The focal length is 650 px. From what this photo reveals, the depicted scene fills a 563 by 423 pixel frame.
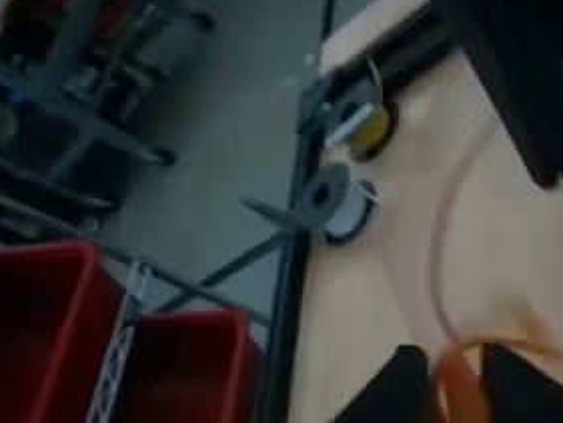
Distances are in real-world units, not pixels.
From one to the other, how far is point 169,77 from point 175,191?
49.24 inches

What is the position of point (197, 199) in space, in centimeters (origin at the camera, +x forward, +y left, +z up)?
(301.3, 35.9, 4.8)

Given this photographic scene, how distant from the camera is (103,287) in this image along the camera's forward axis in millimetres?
1240

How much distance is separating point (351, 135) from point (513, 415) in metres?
0.523

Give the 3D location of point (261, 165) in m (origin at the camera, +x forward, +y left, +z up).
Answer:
(2.648, 0.069, 0.179)

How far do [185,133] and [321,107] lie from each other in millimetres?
2941

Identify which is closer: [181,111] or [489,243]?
[489,243]

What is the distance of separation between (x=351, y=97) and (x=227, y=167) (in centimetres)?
231.7

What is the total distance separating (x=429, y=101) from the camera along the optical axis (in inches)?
22.36

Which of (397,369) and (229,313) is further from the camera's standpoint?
(229,313)

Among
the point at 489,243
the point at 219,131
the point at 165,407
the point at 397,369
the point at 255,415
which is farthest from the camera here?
the point at 219,131

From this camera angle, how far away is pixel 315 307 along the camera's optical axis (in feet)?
1.828

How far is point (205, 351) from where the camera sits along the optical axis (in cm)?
145.7

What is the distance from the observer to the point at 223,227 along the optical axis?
2.662m

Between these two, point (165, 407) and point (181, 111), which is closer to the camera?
point (165, 407)

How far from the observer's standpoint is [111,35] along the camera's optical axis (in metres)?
4.023

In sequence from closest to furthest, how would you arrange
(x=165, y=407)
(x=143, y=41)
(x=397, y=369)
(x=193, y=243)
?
(x=397, y=369) → (x=165, y=407) → (x=193, y=243) → (x=143, y=41)

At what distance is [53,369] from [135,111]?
3.228 meters

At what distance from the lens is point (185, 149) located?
3439mm

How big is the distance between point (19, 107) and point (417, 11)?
3.545m

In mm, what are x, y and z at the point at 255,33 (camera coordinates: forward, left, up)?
(3466, 116, 905)

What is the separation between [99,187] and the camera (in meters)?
3.897

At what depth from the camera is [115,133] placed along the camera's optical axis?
359.9 cm
